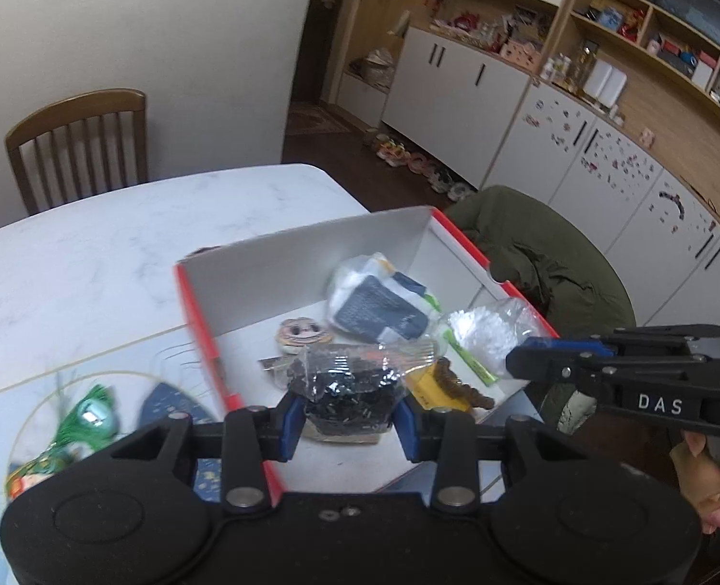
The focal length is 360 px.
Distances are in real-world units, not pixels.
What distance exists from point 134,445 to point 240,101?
4.268 ft

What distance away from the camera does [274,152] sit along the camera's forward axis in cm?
134.7

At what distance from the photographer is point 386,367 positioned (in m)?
0.136

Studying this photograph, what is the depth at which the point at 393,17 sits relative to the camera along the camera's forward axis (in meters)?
2.145

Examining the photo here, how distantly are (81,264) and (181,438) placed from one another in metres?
0.416

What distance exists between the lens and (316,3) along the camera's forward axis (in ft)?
7.073

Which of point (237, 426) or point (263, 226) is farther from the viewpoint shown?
point (263, 226)

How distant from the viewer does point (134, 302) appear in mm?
340

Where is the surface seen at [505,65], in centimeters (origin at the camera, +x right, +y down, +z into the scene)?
(80.9, -127.5, 158.6)

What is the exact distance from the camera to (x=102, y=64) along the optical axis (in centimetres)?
68.4

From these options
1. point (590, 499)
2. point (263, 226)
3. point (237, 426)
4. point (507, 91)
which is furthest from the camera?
point (507, 91)

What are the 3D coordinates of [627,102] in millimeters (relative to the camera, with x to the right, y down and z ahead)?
(1472, -1070, 1345)

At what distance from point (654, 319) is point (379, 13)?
9.344 feet

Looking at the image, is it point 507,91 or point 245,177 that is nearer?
point 245,177

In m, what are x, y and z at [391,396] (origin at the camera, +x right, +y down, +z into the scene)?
(0.012, 0.040, 0.133)

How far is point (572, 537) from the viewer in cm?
4.2

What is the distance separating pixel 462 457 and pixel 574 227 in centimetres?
74.1

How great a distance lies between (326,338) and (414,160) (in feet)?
7.538

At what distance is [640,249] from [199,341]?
183.0 cm

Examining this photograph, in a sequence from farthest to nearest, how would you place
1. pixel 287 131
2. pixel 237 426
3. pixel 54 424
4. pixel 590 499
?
pixel 287 131
pixel 54 424
pixel 237 426
pixel 590 499

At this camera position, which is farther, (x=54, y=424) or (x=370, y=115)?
(x=370, y=115)

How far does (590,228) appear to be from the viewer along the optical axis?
4.998ft

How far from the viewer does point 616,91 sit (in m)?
1.348
